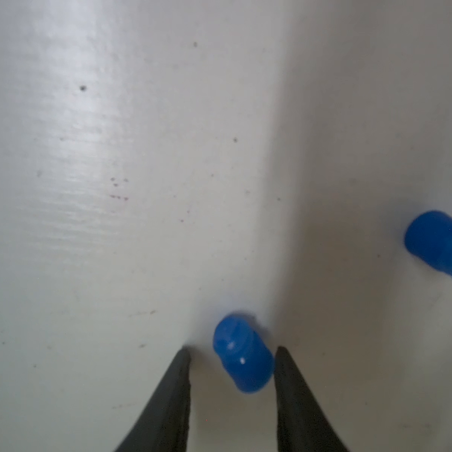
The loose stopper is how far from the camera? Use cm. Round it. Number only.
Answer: 8
